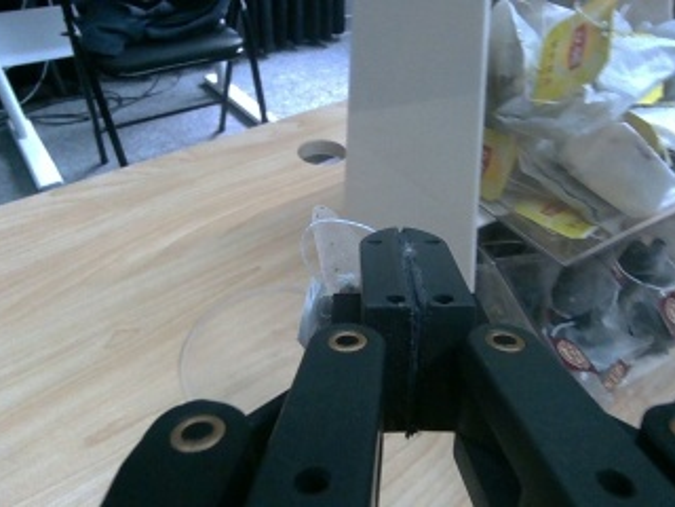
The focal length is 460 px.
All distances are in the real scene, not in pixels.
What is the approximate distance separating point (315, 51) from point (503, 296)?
2281mm

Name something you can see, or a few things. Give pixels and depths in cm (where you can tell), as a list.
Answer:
- white wall (416, 117): 18.9 cm
- clear sachet (330, 265)

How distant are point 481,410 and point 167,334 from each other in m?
0.26

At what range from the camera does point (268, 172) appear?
0.43 metres

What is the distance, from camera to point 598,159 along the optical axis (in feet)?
0.49

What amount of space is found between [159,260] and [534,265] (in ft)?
0.85

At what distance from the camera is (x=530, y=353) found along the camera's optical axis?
70 millimetres

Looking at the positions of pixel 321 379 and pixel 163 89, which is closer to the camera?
pixel 321 379

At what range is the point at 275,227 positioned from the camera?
37.6cm

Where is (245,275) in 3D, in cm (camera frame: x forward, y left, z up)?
(33.5, 6.6, -1.6)

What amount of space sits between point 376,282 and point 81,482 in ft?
0.73

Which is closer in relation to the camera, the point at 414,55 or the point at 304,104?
the point at 414,55

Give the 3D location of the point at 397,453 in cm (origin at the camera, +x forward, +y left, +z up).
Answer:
(24.2, -3.2, -10.6)

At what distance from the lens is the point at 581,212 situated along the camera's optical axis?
0.17 metres

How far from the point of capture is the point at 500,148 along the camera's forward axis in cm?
17.4

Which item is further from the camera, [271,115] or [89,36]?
[271,115]

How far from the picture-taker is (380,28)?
19.2cm

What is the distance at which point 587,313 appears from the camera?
0.716 feet
